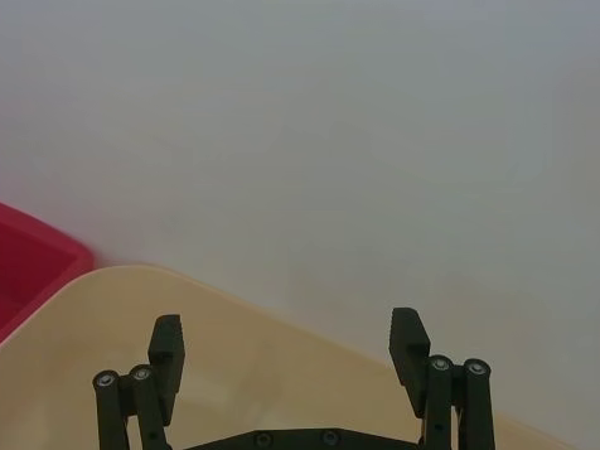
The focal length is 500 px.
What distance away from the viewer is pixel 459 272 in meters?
0.232

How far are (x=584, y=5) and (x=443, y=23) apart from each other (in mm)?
42

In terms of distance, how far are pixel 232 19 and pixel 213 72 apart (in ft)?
0.083

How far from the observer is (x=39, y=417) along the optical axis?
0.815 ft

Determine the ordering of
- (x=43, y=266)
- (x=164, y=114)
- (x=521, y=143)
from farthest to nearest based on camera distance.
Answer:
(x=43, y=266), (x=164, y=114), (x=521, y=143)

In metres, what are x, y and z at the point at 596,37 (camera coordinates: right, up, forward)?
(0.096, 0.061, 0.167)

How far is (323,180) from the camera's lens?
231 mm

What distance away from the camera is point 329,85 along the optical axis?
20.4cm

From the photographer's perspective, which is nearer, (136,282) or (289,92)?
(289,92)

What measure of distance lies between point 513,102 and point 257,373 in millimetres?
200

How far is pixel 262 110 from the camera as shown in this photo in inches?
8.69

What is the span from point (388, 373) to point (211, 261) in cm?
11.3

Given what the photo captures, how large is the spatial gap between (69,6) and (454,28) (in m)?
0.172

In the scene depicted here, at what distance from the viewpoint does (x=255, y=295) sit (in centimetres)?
28.2

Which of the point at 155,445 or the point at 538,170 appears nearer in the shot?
the point at 155,445

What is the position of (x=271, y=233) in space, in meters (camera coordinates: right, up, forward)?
(-0.015, -0.005, 0.257)

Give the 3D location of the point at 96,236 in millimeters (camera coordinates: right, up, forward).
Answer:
(-127, -7, 301)

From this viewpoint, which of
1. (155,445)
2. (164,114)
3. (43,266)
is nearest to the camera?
(155,445)

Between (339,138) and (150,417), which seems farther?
(339,138)

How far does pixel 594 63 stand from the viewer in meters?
0.171

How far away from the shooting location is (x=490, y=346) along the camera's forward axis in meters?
0.247

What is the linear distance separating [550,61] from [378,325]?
0.148 m

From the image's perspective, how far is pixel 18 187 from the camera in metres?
0.298
